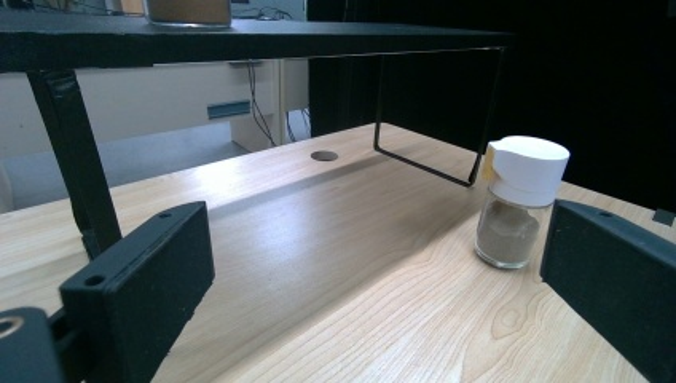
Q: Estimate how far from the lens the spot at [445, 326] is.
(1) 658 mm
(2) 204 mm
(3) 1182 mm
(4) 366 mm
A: (4) 366 mm
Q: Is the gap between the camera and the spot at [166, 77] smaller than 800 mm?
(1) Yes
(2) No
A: (2) No
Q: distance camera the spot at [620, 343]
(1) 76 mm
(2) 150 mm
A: (1) 76 mm
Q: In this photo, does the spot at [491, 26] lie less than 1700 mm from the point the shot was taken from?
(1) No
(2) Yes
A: (2) Yes
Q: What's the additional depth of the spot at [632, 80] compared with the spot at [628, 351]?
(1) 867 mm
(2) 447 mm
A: (1) 867 mm
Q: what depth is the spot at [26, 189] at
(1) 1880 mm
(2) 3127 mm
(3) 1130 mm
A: (1) 1880 mm
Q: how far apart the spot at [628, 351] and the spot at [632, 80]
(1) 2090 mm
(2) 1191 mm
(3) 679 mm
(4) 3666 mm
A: (2) 1191 mm
